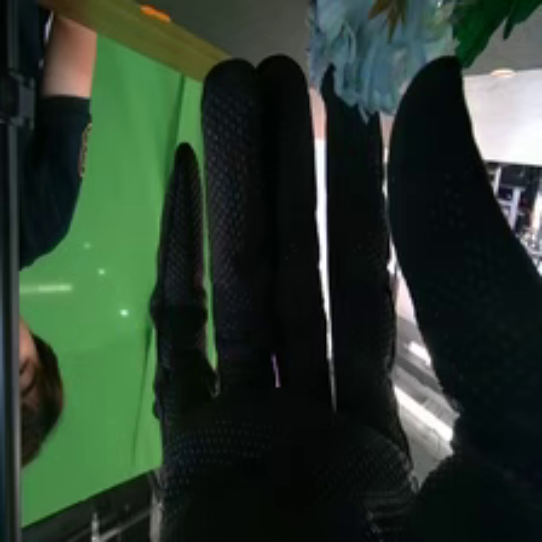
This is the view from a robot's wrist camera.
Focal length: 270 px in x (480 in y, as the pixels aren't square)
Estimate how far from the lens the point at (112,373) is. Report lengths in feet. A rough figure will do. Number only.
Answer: 4
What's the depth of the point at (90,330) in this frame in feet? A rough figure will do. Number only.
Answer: 4
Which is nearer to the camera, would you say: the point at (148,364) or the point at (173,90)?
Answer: point at (173,90)
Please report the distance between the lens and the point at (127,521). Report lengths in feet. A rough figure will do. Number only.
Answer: 8
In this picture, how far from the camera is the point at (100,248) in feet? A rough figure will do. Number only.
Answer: 4
